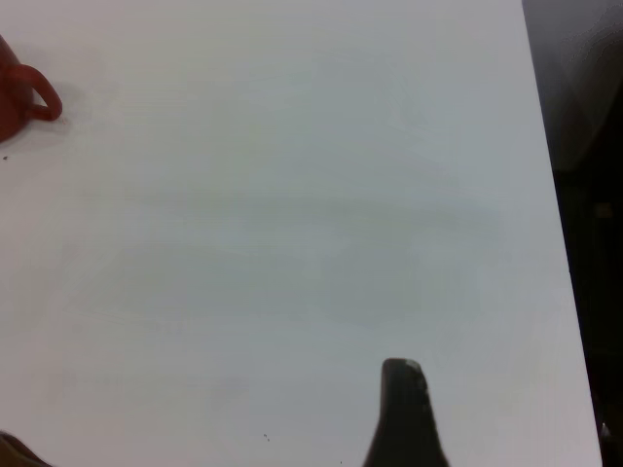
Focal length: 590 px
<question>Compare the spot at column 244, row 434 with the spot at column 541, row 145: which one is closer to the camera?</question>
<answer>the spot at column 244, row 434</answer>
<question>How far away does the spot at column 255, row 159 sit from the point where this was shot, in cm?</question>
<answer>about 57.7 centimetres</answer>
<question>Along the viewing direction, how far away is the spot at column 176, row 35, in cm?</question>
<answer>about 65.2 centimetres</answer>
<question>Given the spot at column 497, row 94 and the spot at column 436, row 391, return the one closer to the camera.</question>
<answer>the spot at column 436, row 391</answer>
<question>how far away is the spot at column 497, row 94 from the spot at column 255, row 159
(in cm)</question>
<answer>about 26.6 centimetres</answer>
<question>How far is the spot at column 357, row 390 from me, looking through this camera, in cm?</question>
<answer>about 47.2 centimetres</answer>
